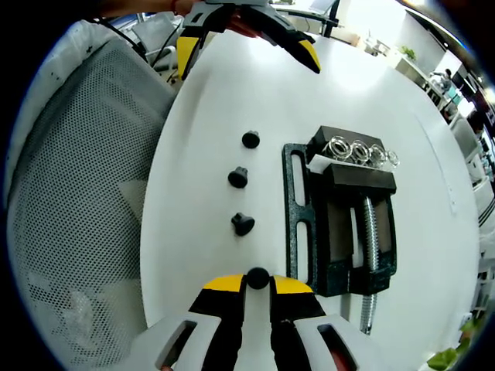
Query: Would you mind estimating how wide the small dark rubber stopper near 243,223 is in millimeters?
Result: 18 mm
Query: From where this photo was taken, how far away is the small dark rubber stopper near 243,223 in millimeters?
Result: 132 mm
